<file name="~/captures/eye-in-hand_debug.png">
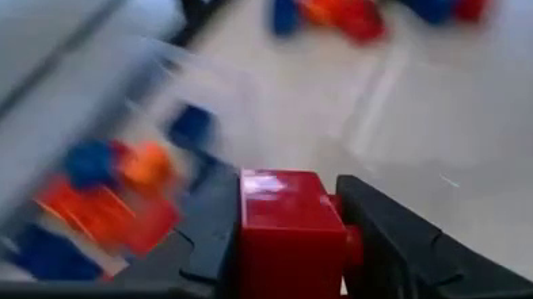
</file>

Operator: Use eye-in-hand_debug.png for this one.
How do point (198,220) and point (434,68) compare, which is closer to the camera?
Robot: point (198,220)
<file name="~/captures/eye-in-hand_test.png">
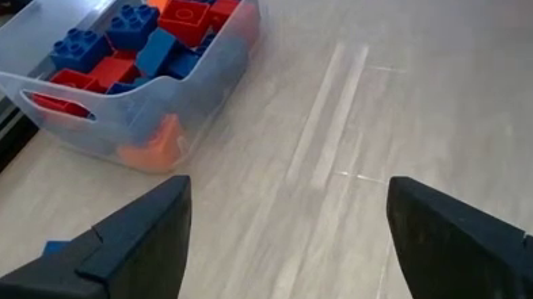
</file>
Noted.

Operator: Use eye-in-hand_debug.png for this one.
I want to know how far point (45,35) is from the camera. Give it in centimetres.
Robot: 191
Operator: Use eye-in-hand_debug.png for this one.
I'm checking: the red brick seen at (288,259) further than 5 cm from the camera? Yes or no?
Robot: yes
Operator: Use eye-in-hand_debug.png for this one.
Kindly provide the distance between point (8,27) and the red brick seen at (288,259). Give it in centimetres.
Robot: 234
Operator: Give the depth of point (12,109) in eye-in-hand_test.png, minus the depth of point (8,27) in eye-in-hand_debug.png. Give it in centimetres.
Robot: -165
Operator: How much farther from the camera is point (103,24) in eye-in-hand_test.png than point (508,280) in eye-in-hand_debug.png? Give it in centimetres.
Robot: 31
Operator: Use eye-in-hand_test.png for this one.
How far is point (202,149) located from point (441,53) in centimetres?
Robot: 19
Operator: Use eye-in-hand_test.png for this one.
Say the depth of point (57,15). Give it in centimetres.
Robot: 32
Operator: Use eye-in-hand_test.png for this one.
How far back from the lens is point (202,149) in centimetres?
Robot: 30
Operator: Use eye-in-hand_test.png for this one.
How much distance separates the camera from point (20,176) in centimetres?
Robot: 30
